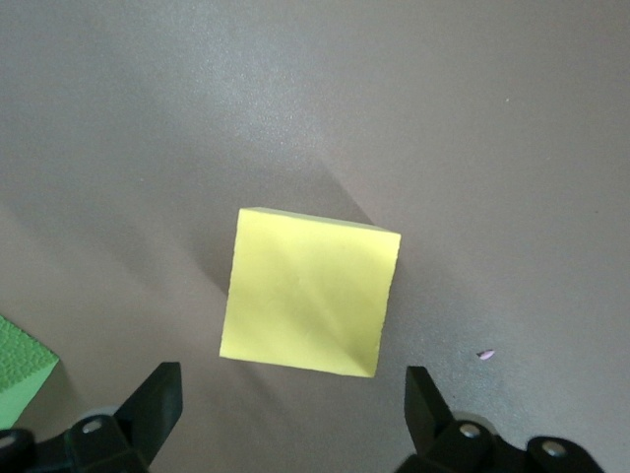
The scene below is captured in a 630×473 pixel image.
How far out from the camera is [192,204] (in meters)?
0.206

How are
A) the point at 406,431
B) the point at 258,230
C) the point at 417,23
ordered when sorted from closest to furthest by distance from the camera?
the point at 258,230 < the point at 417,23 < the point at 406,431

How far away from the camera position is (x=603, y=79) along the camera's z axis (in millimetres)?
201

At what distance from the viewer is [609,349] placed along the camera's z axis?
215 millimetres

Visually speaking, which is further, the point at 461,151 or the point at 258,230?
the point at 461,151

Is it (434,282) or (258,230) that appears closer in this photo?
(258,230)

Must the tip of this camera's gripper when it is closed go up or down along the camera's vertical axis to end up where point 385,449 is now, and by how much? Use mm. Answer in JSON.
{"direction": "down", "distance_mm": 59}

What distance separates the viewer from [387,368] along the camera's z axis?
8.47 inches

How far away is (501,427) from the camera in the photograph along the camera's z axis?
219 millimetres

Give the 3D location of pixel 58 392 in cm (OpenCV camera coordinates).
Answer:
(-14.8, 8.7, 21.5)

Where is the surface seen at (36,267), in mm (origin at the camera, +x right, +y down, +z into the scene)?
(-155, 15, 209)

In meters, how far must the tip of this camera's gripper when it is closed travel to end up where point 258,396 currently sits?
0.063

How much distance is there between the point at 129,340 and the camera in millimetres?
213

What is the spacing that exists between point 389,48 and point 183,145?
0.394 feet

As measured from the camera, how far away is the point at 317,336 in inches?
5.97

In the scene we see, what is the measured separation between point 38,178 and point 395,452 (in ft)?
0.823

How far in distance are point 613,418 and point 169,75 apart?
0.313 metres

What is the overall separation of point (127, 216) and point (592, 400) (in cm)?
28.2

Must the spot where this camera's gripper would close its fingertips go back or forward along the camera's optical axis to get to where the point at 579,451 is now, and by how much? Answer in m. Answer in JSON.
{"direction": "back", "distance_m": 0.070}

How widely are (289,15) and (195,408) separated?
0.221 metres

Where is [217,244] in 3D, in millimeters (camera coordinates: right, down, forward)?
(-55, 2, 208)

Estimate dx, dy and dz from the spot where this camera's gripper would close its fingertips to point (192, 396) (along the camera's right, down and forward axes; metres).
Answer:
(-0.061, 0.027, 0.052)

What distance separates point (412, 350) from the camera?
0.214 meters

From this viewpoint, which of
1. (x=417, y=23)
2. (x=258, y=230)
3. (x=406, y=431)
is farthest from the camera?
(x=406, y=431)

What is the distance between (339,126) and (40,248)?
6.93 inches

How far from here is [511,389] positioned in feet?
0.711

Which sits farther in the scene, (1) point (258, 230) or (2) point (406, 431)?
(2) point (406, 431)
